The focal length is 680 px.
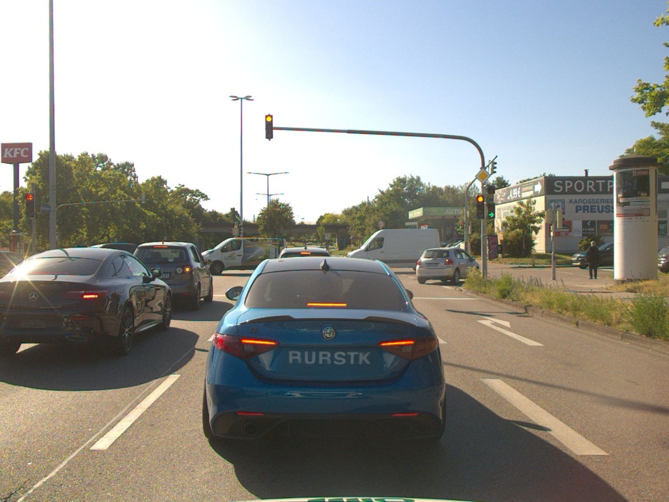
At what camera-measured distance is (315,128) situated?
80.6ft

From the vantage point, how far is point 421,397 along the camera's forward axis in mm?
4581

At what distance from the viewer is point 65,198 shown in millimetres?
69667

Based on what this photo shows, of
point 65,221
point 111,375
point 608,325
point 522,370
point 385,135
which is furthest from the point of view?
point 65,221

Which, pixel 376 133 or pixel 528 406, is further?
pixel 376 133

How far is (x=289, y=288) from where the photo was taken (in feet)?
15.6

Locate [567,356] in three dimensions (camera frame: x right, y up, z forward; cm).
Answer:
(344, -148, 1004)

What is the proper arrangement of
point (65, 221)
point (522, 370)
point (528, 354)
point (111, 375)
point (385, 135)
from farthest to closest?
point (65, 221), point (385, 135), point (528, 354), point (522, 370), point (111, 375)

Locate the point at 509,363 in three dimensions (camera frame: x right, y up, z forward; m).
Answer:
(2.41, -1.47, 9.34)

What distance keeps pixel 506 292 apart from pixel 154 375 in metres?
13.8

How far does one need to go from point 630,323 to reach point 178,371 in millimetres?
8418

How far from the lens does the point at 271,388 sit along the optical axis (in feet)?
14.8

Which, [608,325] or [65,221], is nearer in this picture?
[608,325]

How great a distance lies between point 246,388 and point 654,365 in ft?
22.4

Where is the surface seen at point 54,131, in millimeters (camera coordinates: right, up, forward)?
(-10575, 4322, 25373)

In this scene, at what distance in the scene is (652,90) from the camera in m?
25.3

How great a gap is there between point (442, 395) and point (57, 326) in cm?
549

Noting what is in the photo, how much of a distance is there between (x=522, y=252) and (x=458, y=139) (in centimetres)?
3205

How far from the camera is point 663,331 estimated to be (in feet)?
36.1

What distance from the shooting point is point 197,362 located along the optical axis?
8.96 metres

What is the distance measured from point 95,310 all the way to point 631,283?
17.6 m

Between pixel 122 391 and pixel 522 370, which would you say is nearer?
pixel 122 391

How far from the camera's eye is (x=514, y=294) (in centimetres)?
1894
